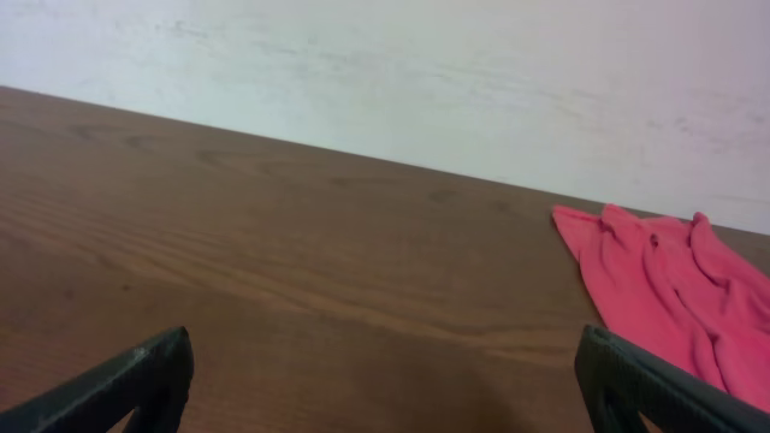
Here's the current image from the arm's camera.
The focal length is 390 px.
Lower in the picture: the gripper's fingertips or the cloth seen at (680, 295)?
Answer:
the gripper's fingertips
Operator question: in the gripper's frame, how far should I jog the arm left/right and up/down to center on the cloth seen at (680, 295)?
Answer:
right: 29.8 cm, down: 16.3 cm
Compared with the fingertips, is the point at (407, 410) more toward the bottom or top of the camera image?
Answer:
bottom
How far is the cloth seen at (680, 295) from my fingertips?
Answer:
42.2 cm
